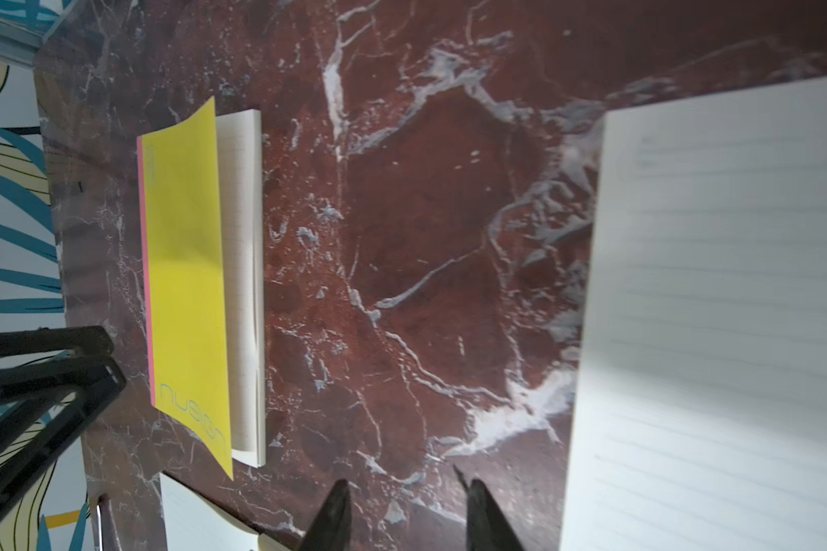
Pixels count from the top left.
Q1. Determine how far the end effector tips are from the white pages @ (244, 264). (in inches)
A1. 7.1 in

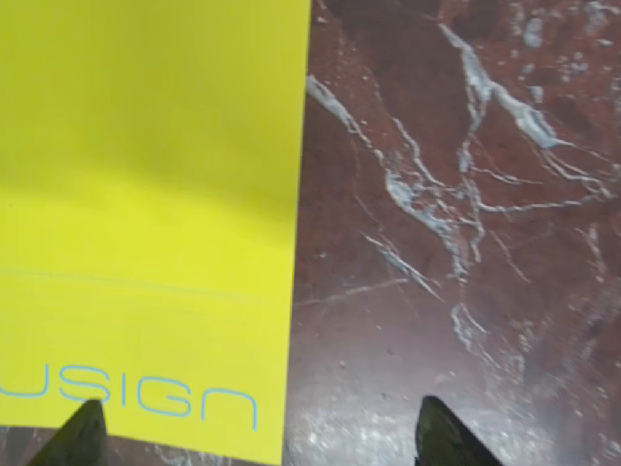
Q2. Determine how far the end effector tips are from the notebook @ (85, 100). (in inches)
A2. 4.3 in

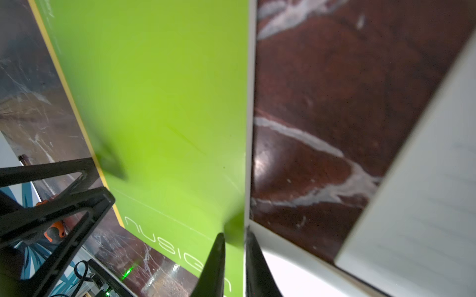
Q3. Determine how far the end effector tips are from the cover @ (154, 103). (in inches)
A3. 3.3 in

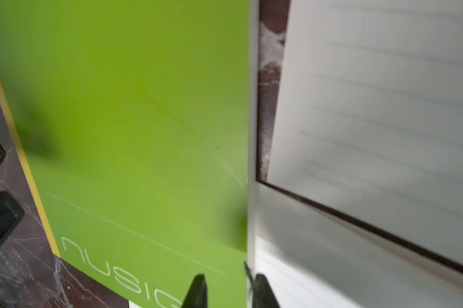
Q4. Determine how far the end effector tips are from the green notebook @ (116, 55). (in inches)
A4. 3.5 in

